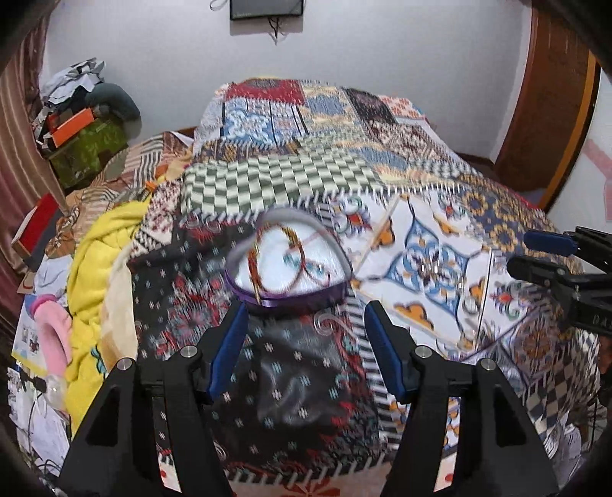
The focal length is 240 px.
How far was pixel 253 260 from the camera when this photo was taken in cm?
16.4

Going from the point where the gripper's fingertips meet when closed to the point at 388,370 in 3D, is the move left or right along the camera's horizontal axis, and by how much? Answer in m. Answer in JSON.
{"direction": "right", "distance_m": 0.031}

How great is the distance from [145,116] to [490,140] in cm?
288.8

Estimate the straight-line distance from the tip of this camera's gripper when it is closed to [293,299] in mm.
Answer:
37

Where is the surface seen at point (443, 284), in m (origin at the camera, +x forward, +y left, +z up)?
(0.214, -0.143, -0.040)

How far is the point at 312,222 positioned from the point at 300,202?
0.174ft

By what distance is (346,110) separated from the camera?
615 millimetres

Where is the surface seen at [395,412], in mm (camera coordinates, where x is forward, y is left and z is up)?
(131, -65, -121)

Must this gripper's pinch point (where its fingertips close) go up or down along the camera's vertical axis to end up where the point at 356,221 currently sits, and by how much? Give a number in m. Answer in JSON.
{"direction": "up", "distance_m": 0.061}

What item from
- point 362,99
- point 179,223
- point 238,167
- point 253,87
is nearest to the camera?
point 179,223

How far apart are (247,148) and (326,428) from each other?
1.671ft

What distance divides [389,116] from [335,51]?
856 millimetres

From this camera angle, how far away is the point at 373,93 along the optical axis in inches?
50.66

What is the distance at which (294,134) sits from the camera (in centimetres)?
53.5

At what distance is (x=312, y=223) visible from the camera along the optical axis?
217mm

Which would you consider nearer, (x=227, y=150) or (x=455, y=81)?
(x=227, y=150)

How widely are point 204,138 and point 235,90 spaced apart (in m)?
0.224

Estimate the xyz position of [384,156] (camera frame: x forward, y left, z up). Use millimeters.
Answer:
(373, -134, 156)

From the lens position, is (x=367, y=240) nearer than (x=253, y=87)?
Yes

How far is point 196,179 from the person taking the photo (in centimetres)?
27.6

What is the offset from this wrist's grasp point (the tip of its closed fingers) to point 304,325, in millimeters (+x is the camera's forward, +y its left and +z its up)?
(52, 2, -29)

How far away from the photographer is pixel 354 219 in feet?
0.805

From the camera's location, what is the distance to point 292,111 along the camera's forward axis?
1.928ft

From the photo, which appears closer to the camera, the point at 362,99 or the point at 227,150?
the point at 227,150

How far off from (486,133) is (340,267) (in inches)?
92.93

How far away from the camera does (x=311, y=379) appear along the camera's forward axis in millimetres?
148

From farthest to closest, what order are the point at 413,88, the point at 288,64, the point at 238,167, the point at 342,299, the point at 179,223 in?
the point at 413,88
the point at 288,64
the point at 238,167
the point at 179,223
the point at 342,299
